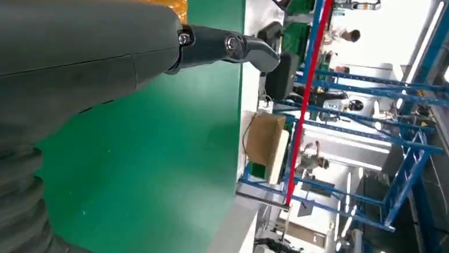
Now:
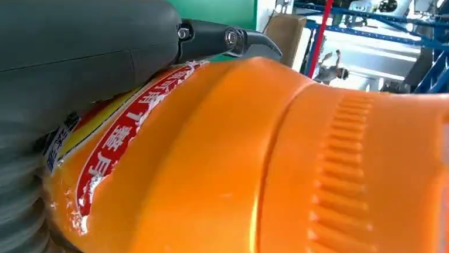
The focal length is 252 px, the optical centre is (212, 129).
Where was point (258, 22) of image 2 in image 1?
[241, 122]
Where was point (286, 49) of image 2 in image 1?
[268, 145]
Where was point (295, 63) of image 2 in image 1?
[277, 160]
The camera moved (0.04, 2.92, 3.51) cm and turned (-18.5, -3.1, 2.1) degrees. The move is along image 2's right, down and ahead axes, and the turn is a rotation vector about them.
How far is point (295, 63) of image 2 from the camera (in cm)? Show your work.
Same point in image 1: (277, 160)
Lens distortion: small
Without the rotation = (277, 160) rotated by (18.5, 3.1, -2.1) degrees = (293, 75)
Disparity in y = 75 - 63 = 12 px
Pixels from centre = 75 - 129 = -54 px
Depth = (focal length · move down - pixels from centre · move ahead) / disparity = (252 · 2.92 - (-54) · 3.51) / 12 = (735.84 - (-189.54)) / 12 = 925.38 / 12 = 77.1 cm
